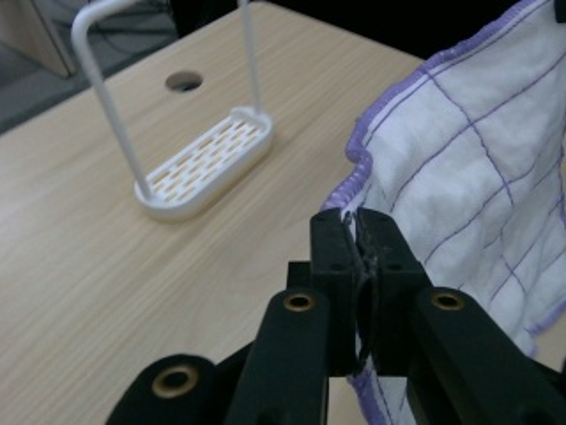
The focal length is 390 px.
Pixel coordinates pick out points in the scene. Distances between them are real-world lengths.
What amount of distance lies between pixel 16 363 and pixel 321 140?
0.343 meters

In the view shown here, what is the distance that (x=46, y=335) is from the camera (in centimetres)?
31.6

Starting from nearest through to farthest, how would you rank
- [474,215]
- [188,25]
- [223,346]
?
1. [474,215]
2. [223,346]
3. [188,25]

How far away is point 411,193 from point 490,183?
56 millimetres

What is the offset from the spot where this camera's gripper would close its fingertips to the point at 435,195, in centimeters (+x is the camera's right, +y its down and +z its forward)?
(5.3, -1.6, 6.5)

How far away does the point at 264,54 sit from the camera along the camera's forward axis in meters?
0.565

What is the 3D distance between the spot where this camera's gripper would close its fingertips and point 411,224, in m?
0.069

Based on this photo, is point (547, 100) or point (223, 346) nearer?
point (547, 100)

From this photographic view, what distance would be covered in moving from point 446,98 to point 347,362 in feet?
0.524

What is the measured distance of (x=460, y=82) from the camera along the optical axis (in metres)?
0.193

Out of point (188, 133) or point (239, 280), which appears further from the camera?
point (188, 133)

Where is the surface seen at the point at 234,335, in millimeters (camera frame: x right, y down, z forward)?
(-38, 98, 309)

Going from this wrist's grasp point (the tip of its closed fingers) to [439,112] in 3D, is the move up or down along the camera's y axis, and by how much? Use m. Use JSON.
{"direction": "up", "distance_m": 0.058}

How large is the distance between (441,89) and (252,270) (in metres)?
0.221

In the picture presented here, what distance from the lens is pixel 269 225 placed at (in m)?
0.375

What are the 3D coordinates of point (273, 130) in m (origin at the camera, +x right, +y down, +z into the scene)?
(-0.010, -0.092, 0.434)

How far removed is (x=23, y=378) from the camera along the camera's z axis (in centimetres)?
29.6

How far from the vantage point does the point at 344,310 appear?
0.077m

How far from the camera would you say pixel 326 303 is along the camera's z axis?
69mm

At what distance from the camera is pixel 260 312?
0.321 metres

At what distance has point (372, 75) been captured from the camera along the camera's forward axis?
0.527m

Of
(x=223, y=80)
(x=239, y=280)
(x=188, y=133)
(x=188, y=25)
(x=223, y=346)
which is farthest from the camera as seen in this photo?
(x=188, y=25)

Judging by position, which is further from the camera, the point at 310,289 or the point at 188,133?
the point at 188,133

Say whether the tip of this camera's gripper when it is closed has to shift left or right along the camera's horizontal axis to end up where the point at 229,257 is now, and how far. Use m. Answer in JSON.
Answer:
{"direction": "left", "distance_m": 0.068}

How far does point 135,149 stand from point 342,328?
41.8cm

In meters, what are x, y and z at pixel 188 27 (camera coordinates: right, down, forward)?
(-0.352, -0.696, 1.478)

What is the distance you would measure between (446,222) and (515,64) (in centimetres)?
9.4
